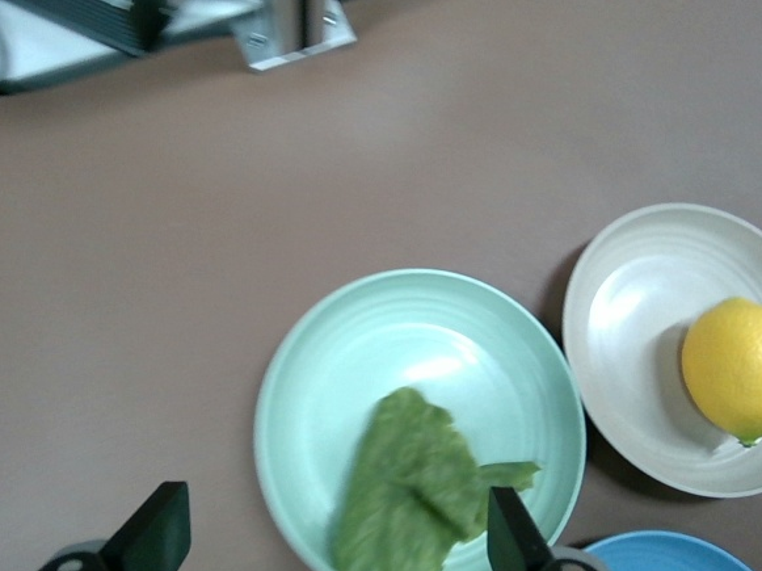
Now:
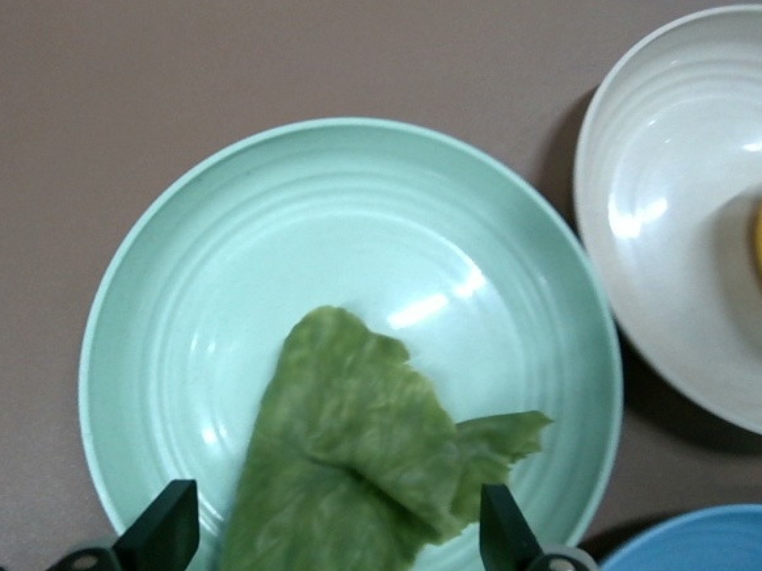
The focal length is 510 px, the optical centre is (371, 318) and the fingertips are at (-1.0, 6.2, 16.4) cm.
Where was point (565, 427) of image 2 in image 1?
[549, 472]
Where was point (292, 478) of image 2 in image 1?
[380, 493]
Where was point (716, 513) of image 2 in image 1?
[640, 535]
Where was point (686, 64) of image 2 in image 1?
[646, 234]
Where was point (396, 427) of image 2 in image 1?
[444, 466]
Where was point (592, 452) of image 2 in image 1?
[564, 490]
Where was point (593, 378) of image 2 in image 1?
[568, 443]
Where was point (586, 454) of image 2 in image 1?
[561, 491]
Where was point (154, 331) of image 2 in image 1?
[299, 395]
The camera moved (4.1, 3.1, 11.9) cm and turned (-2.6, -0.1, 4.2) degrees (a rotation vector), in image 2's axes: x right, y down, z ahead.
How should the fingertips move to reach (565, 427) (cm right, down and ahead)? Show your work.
Same point in image 1: (549, 472)
Lens distortion: small
Without the rotation = (549, 472) rotated by (2.6, 0.1, -4.2) degrees = (558, 434)
Shift in x = 558 − 565 = -7 px, too small to triangulate
Depth by eye ≈ 20.2 cm
Right of the camera = (x − centre x) × depth ÷ focal length = (565 − 371) × 20.2 ÷ 510 = 7.7 cm
Down from the camera = (y − centre y) × depth ÷ focal length = (427 − 318) × 20.2 ÷ 510 = 4.3 cm
From the fingertips = (right, down, depth) − fingertips = (7.7, 4.3, 20.2) − (-1.0, 6.2, 16.4) = (8.7, -1.9, 3.8) cm
Would the fingertips close on that exact spot? no
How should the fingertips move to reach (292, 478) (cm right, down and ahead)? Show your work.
Same point in image 1: (380, 493)
Lens distortion: small
Without the rotation = (380, 493) rotated by (2.6, 0.1, -4.2) degrees = (393, 466)
Shift in x = 393 − 292 = 101 px
Pixels from centre = 393 − 371 = 22 px
Depth = (focal length × move right − pixels from centre × move ahead) ÷ shift = (510 × 4.1 − 22 × 11.9) ÷ 101 = (2091 − 261.8) ÷ 101 = 1829.2 ÷ 101 = 18.1 cm
Right of the camera = (x − centre x) × depth ÷ focal length = (292 − 371) × 18.1 ÷ 510 = -2.8 cm
Down from the camera = (y − centre y) × depth ÷ focal length = (478 − 318) × 18.1 ÷ 510 = 5.7 cm
From the fingertips = (right, down, depth) − fingertips = (-2.8, 5.7, 18.1) − (-1.0, 6.2, 16.4) = (-1.8, -0.5, 1.7) cm
Would the fingertips close on that exact spot? no
